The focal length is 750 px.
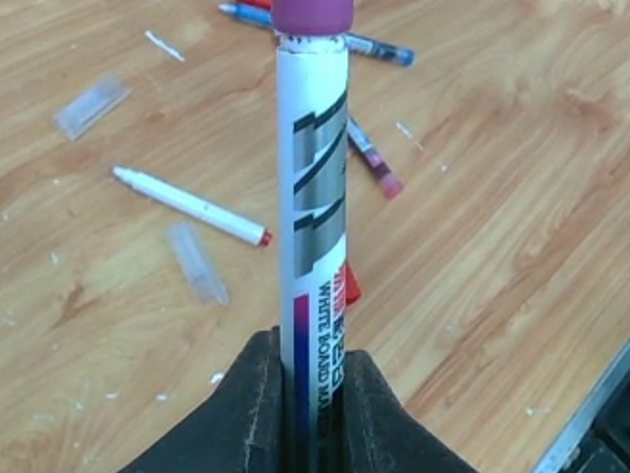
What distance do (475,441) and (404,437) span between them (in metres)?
0.289

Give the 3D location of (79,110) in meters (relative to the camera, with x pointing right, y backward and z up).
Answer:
(-0.115, -0.369, 0.061)

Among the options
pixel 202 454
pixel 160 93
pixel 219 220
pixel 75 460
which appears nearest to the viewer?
pixel 202 454

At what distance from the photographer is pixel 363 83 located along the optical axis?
0.449 meters

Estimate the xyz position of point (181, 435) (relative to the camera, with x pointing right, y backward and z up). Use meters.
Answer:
(-0.017, -0.096, -0.026)

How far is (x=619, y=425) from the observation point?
1.283ft

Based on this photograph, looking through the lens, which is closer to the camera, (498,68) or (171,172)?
(171,172)

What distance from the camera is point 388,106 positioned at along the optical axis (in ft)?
1.469

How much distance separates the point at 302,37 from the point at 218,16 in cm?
35.7

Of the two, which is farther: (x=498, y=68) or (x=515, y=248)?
(x=498, y=68)

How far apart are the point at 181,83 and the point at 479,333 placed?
207 millimetres

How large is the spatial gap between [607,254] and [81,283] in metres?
0.306

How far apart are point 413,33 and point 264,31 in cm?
10.3

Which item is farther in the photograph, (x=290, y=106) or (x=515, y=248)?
(x=515, y=248)

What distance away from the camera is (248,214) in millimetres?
381

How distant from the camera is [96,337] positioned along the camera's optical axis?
1.071ft

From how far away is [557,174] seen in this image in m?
0.470

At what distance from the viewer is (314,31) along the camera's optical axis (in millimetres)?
97

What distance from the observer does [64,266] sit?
337mm

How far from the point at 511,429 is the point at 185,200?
7.84 inches

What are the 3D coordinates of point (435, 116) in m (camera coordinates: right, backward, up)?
(0.073, -0.458, 0.072)

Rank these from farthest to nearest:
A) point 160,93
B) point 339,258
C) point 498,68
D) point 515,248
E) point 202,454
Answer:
point 498,68
point 515,248
point 160,93
point 339,258
point 202,454

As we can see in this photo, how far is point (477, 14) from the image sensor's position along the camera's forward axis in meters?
0.516
